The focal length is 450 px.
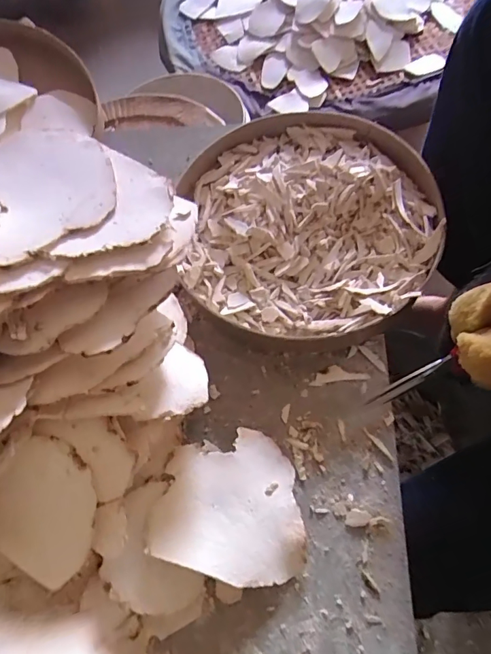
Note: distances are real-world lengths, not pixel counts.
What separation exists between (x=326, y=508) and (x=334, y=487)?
0.066 feet

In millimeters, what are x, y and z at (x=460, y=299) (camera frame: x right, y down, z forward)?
(179, -23, 372)

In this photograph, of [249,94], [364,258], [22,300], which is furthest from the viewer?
[249,94]

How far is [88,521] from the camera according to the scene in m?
0.343

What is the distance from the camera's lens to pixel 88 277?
335 millimetres

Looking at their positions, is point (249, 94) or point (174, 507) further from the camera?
point (249, 94)

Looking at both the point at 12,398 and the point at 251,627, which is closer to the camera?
the point at 12,398

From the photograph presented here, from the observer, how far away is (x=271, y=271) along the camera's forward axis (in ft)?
1.677

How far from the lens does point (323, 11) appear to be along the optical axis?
0.934 meters

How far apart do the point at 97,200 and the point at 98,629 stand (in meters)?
0.324

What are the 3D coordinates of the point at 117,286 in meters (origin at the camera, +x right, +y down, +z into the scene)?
(-0.106, -0.033, 0.369)

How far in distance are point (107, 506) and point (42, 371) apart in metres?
0.117

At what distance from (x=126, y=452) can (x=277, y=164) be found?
37.4cm

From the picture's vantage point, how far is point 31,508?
343 millimetres

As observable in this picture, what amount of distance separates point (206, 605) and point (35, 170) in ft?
1.330

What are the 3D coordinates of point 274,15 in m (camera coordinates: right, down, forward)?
(0.064, -0.690, 0.989)

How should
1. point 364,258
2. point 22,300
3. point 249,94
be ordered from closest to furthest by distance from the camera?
point 22,300, point 364,258, point 249,94

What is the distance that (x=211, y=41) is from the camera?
3.342 ft

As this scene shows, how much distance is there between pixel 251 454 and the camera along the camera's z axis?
0.424 metres

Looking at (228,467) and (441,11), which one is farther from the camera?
(441,11)

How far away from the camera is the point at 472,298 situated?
0.361m

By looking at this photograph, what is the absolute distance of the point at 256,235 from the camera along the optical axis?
506mm

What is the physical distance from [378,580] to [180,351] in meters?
0.266
